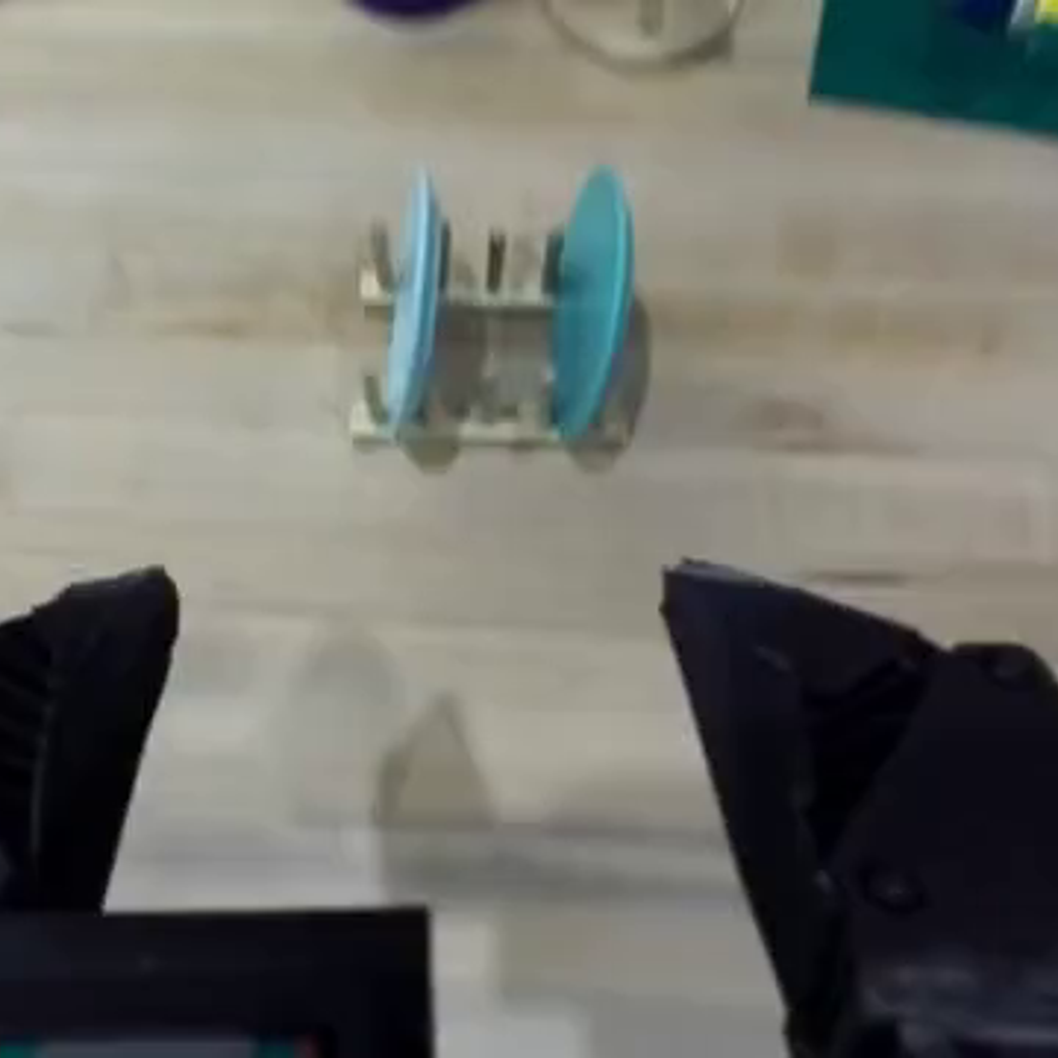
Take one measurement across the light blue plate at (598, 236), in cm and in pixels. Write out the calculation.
Actual size ≈ 10.7 cm
Edge pixels: (582, 437), (604, 168)
Size in the image = √((604 - 582)² + (437 - 168)²) = 270 px
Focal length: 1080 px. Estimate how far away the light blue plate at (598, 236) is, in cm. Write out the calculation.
Depth = focal length × actual size / size in the image = 1080 × 10.7 / 270 = 42.8 cm
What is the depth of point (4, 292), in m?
0.537
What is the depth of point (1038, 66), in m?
0.542
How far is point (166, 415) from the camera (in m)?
0.513
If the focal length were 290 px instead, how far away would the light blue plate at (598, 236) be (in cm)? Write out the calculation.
Depth = focal length × actual size / size in the image = 290 × 10.7 / 270 = 11.5 cm
